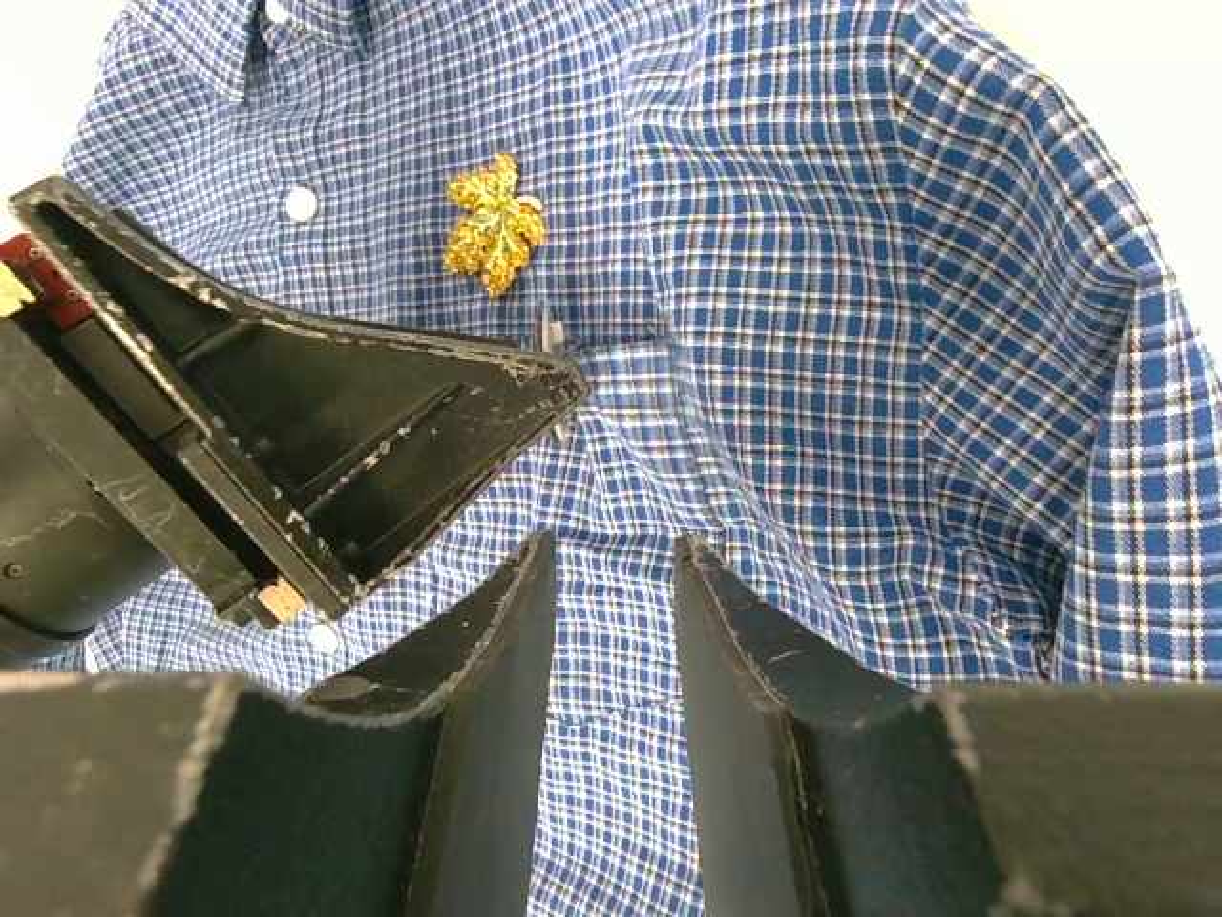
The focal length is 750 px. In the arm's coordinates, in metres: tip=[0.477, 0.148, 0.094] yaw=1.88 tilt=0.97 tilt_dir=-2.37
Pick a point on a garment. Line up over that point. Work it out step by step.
Garment: pixel (854, 277)
Going straight down, the gripper lands at: (742, 513)
Error right in the picture ≈ 0.035 m
Error up in the picture ≈ 0.056 m
Picture right, in the arm's axes = (cos(yaw), sin(yaw)) = (cos(1.88), sin(1.88)) = (-0.304, 0.953)
Picture up, in the arm's axes = (-sin(yaw), cos(yaw)) = (-0.953, -0.304)
Move = error right * picture right + error up * picture up = 0.035 * (-0.304, 0.953) + 0.056 * (-0.953, -0.304) = (-0.064, 0.016) m
Target = tip + move = (0.477, 0.148) + (-0.064, 0.016) = (0.413, 0.164) m
Distance to move = sqrt((-0.064)^2 + 0.016^2) = 0.066 m
Lined up before the move (within 0.02 m)? 0.066 >= 0.02, so no
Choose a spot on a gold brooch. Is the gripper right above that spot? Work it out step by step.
Gold brooch: pixel (489, 243)
Going straight down, the gripper lands at: (742, 513)
Error right in the picture ≈ -0.087 m
Error up in the picture ≈ 0.082 m
Picture right, in the arm's axes = (cos(yaw), sin(yaw)) = (cos(1.88), sin(1.88)) = (-0.304, 0.953)
Picture up, in the arm's axes = (-sin(yaw), cos(yaw)) = (-0.953, -0.304)
Move = error right * picture right + error up * picture up = -0.087 * (-0.304, 0.953) + 0.082 * (-0.953, -0.304) = (-0.052, -0.108) m
Target = tip + move = (0.477, 0.148) + (-0.052, -0.108) = (0.425, 0.040) m
Distance to move = sqrt((-0.052)^2 + (-0.108)^2) = 0.120 m
Lined up (within 0.02 m)? 0.120 >= 0.02, so no
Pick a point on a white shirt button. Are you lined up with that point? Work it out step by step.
White shirt button: pixel (302, 201)
Going straight down, the gripper lands at: (742, 513)
Error right in the picture ≈ -0.180 m
Error up in the picture ≈ 0.110 m
Picture right, in the arm's axes = (cos(yaw), sin(yaw)) = (cos(1.88), sin(1.88)) = (-0.304, 0.953)
Picture up, in the arm's axes = (-sin(yaw), cos(yaw)) = (-0.953, -0.304)
Move = error right * picture right + error up * picture up = -0.180 * (-0.304, 0.953) + 0.110 * (-0.953, -0.304) = (-0.050, -0.205) m
Target = tip + move = (0.477, 0.148) + (-0.050, -0.205) = (0.427, -0.057) m
Distance to move = sqrt((-0.050)^2 + (-0.205)^2) = 0.211 m
Lined up (within 0.02 m)? 0.211 >= 0.02, so no
